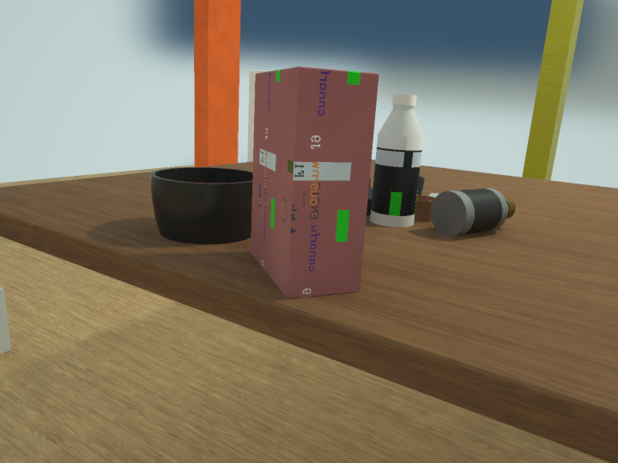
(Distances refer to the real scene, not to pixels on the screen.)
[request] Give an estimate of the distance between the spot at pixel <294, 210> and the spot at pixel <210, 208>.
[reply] 6.2 inches
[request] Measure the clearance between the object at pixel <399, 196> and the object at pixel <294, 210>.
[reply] 6.3 inches
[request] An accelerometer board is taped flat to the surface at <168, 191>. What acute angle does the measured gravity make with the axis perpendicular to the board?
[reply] 88°
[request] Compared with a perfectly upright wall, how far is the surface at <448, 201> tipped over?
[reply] 0°
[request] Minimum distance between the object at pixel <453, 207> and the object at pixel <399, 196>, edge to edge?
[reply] 1.0 inches
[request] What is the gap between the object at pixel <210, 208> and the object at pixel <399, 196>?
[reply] 6.2 inches
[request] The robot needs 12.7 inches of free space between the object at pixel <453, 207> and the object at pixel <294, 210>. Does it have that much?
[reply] no
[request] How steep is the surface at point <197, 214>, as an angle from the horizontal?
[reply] 84°
